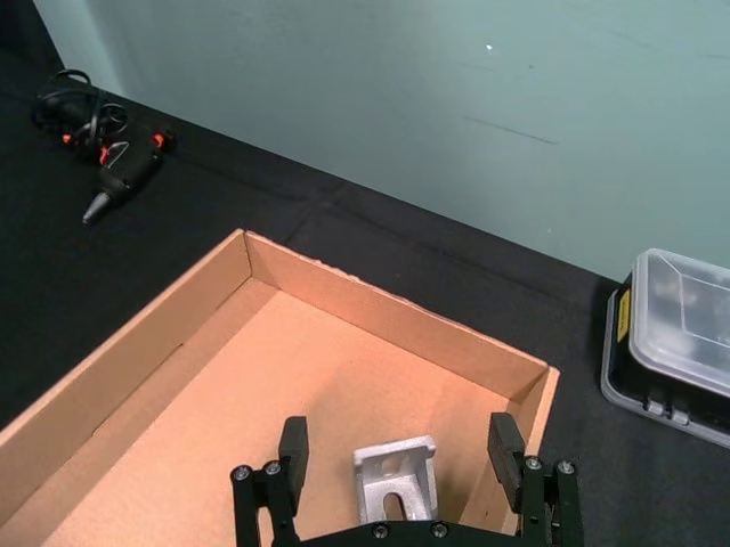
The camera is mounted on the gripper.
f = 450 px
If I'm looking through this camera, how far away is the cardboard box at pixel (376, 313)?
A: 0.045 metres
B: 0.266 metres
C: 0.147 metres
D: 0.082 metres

B

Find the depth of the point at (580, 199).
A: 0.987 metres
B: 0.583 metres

B

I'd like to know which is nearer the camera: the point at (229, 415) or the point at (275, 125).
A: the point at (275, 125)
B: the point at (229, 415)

B

